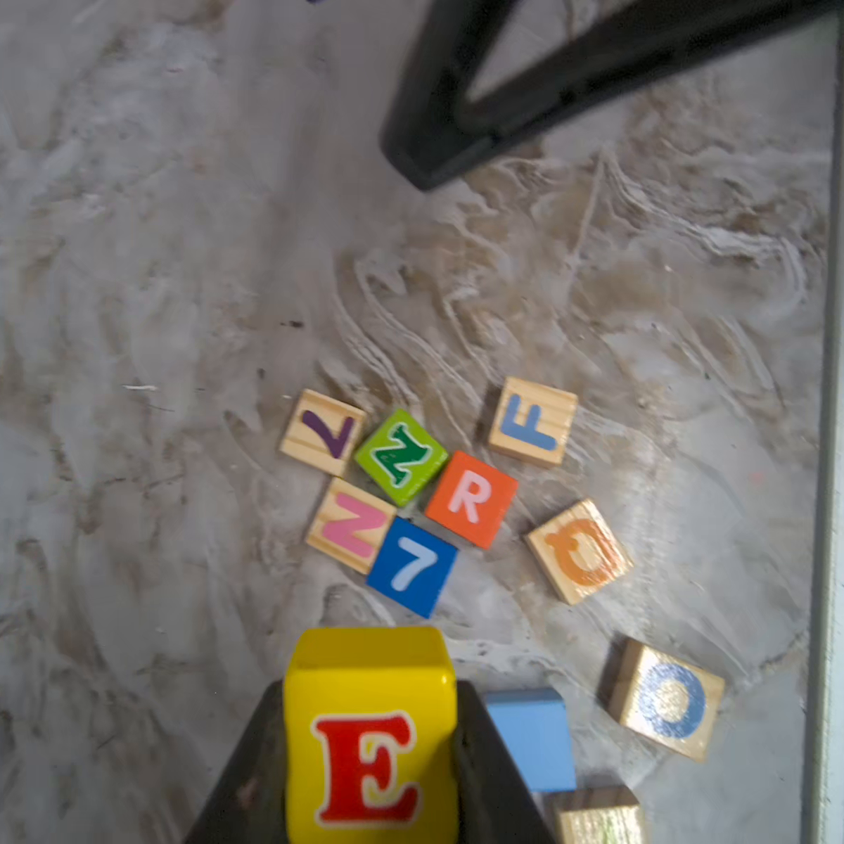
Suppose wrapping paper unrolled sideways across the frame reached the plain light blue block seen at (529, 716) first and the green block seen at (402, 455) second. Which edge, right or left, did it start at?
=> Right.
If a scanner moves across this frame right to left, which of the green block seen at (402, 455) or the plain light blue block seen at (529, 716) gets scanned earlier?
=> The plain light blue block.
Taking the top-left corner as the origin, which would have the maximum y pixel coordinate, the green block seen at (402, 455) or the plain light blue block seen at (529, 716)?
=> The plain light blue block.
